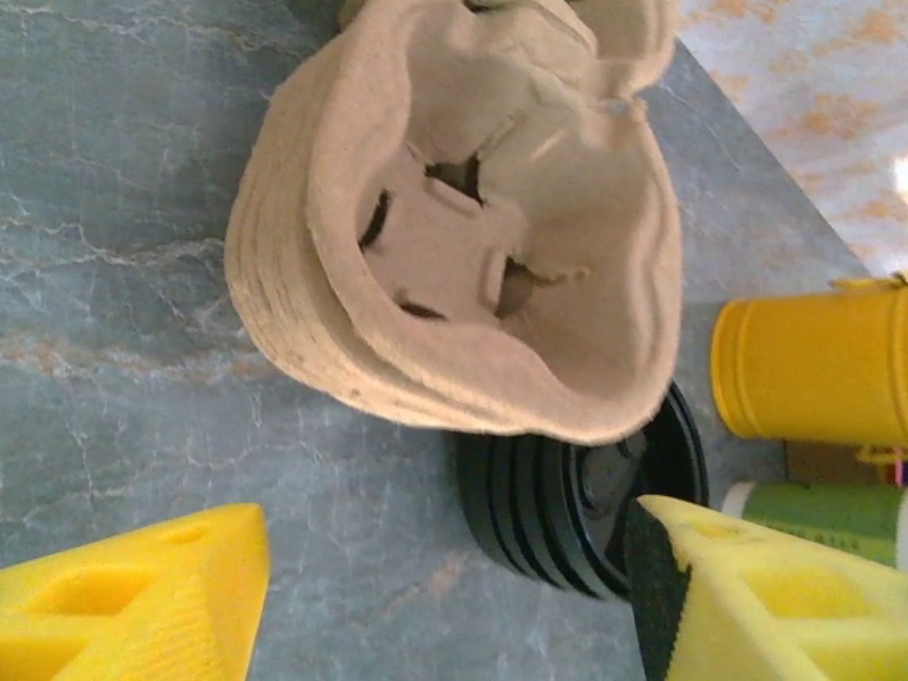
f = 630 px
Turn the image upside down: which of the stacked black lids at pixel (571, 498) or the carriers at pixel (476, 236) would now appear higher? the stacked black lids
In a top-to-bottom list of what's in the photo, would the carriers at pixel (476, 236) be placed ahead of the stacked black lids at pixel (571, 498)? yes
